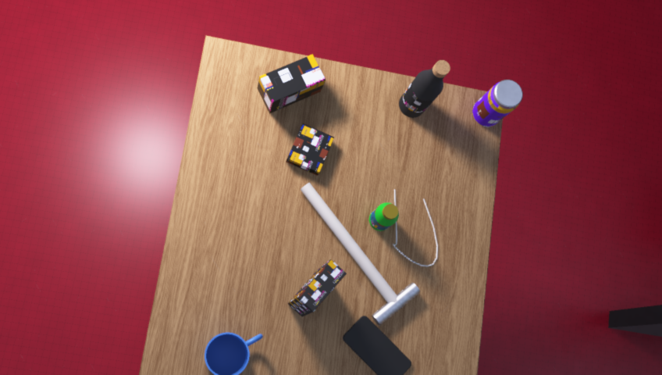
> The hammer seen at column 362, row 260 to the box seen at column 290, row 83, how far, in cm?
39
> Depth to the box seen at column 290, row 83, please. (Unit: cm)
163
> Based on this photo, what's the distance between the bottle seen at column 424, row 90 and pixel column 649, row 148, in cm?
155
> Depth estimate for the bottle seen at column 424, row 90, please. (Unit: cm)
159
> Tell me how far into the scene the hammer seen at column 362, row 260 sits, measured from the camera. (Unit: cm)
162
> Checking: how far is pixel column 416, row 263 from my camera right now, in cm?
166
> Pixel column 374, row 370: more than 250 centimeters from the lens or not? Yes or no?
no
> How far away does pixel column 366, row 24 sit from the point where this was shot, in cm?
275
